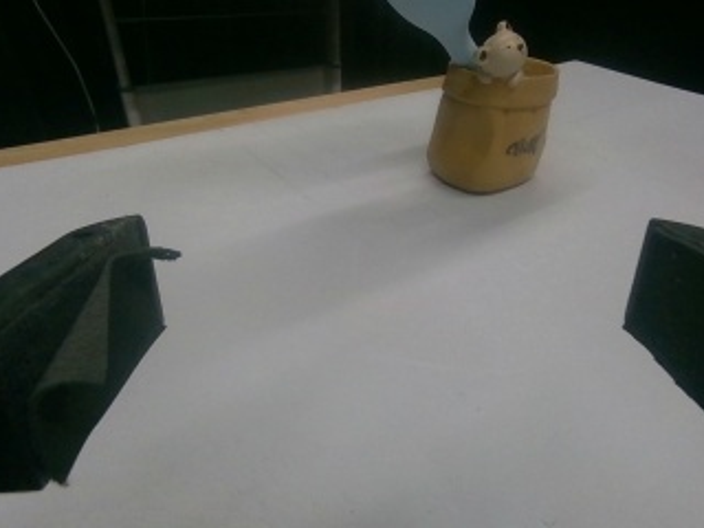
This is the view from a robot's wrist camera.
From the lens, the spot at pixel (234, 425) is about 0.18 meters away.
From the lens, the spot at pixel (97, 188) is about 0.33 meters away.
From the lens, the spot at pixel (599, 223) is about 0.30 meters away.
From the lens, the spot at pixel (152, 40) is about 1.54 meters away.
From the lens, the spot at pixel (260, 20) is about 1.68 meters away.
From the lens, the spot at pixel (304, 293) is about 0.24 meters away.
